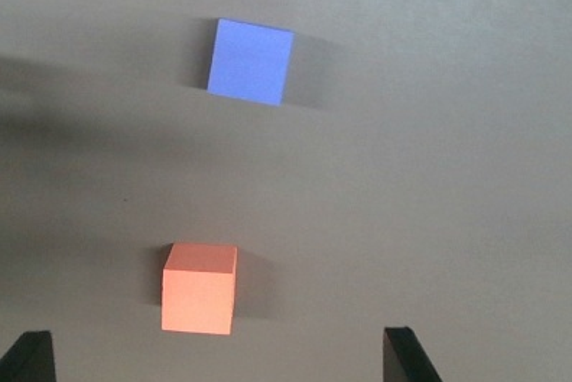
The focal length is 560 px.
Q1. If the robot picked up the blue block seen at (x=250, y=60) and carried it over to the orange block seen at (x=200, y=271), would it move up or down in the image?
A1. down

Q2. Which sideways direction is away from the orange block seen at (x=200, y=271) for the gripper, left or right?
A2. right

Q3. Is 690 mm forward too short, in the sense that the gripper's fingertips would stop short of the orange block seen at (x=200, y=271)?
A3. no

